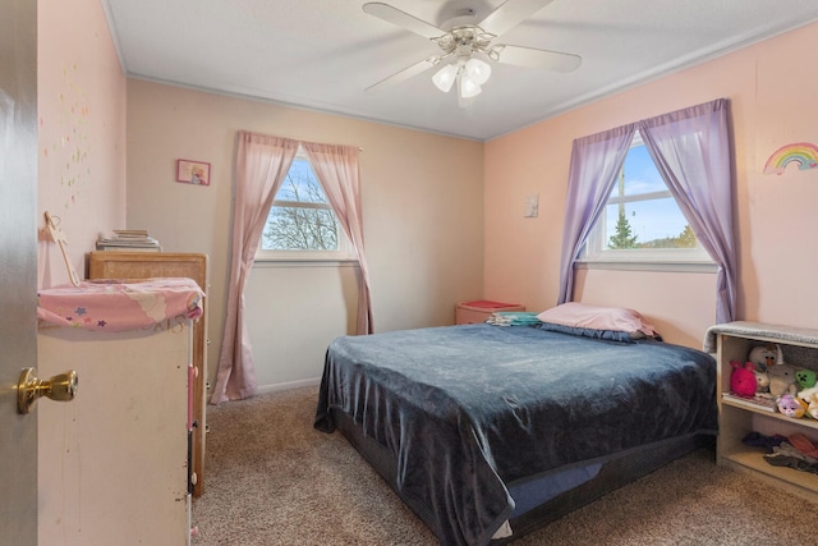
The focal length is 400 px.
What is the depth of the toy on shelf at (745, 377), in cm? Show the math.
Edge pixels: (745, 362), (745, 398)
Real size: about 19.8 cm
Size in pixels = 398 - 362 = 36 px
Distance = focal length * real size / size in pixels = 400 * 19.8 / 36 = 220.0 cm
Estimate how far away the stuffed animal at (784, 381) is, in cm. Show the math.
Edge pixels: (774, 364), (780, 397)
Real size: about 17.5 cm
Size in pixels = sqrt((780 - 774)^2 + (397 - 364)^2) = 34 px
Distance = focal length * real size / size in pixels = 400 * 17.5 / 34 = 205.9 cm
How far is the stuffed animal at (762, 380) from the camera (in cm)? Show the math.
Edge pixels: (758, 367), (760, 396)
Real size: about 15.9 cm
Size in pixels = sqrt((760 - 758)^2 + (396 - 367)^2) = 29 px
Distance = focal length * real size / size in pixels = 400 * 15.9 / 29 = 219.3 cm
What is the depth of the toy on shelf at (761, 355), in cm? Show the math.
Edge pixels: (747, 357), (779, 357)
Real size: about 17.3 cm
Size in pixels = 779 - 747 = 32 px
Distance = focal length * real size / size in pixels = 400 * 17.3 / 32 = 216.2 cm
